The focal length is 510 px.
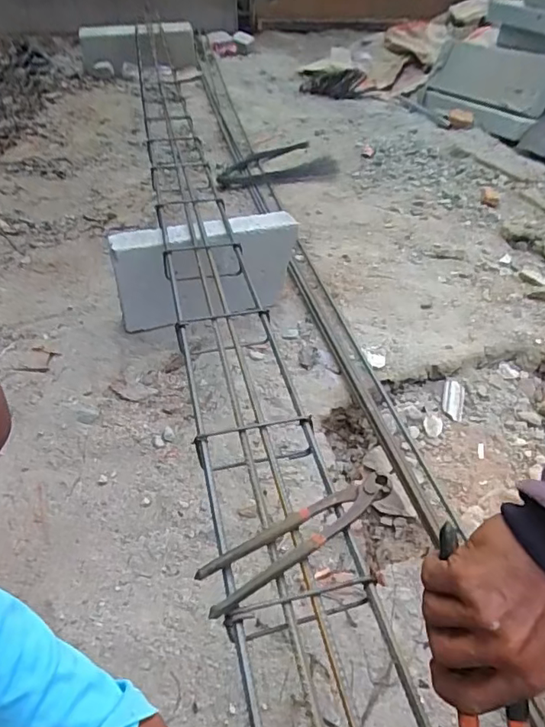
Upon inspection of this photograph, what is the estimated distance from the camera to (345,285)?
121.7 centimetres

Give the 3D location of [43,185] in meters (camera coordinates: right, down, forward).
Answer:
(-0.787, -0.614, 1.771)

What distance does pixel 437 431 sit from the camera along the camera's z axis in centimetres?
95.3

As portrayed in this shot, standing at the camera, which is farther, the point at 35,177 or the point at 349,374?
the point at 35,177

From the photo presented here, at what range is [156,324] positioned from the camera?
1.05 m

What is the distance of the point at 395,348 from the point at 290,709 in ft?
2.14

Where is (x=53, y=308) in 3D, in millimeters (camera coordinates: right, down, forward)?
(-507, -128, 1192)

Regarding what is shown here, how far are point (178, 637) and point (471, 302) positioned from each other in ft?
2.90

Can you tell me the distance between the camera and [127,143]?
2.08 meters

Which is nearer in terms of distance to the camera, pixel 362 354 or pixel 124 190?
pixel 362 354

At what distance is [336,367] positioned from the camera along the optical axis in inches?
38.86

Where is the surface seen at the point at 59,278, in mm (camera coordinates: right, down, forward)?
(-540, -216, 1307)

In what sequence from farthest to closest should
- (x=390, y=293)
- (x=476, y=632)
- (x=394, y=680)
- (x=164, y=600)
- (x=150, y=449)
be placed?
(x=390, y=293) → (x=150, y=449) → (x=164, y=600) → (x=394, y=680) → (x=476, y=632)

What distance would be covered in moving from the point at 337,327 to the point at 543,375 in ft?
1.38

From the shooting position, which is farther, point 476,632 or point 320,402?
point 320,402

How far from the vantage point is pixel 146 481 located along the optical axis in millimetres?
806

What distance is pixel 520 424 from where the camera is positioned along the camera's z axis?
97.5 cm

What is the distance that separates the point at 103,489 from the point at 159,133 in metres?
1.38

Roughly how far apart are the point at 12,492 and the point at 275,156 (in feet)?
4.98

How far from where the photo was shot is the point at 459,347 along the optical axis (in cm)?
102.7

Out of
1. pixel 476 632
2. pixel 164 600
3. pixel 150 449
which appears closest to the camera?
pixel 476 632

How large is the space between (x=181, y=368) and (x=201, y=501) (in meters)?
0.31

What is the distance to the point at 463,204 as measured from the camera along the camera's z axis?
1.50 meters
